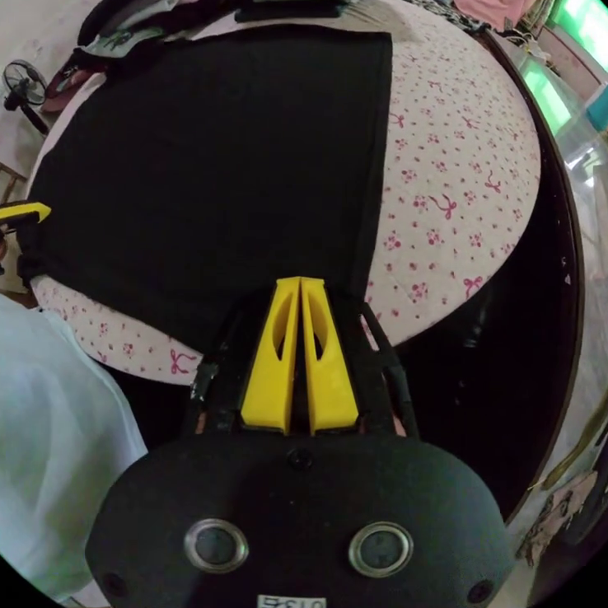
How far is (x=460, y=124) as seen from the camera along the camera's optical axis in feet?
0.647

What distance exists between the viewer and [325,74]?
0.701 feet

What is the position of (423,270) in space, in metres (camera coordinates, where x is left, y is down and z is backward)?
(-0.106, -0.028, -0.188)

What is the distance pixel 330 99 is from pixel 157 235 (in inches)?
10.17

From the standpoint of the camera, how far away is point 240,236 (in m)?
0.198

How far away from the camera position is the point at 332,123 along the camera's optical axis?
0.204 meters

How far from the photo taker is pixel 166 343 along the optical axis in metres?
0.197

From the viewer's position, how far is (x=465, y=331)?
0.558 metres

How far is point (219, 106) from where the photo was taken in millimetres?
218

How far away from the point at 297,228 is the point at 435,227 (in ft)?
0.431

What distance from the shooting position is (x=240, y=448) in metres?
0.049

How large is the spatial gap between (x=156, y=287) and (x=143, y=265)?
31 mm

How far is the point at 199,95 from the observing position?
22.5cm

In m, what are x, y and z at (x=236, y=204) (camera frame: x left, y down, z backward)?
(0.065, -0.094, -0.202)

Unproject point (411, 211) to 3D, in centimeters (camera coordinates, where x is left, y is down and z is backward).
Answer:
(-10.3, -8.6, -19.3)

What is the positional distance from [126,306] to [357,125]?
32.0 cm

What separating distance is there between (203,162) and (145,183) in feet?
0.268

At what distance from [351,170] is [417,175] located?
0.071m
